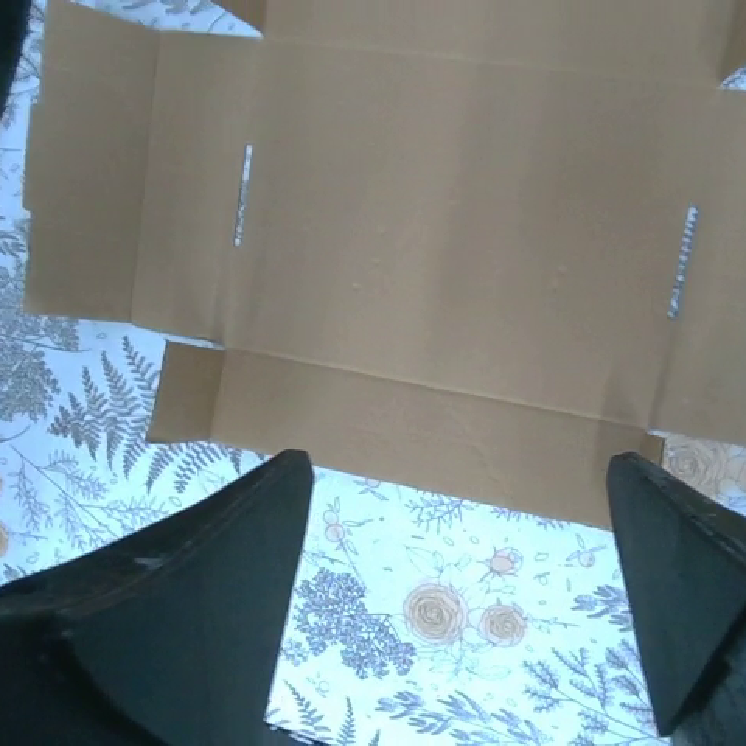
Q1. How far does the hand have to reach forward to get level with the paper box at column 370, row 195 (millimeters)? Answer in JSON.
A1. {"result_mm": 245}

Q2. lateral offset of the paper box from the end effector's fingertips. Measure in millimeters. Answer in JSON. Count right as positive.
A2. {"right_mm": -52}

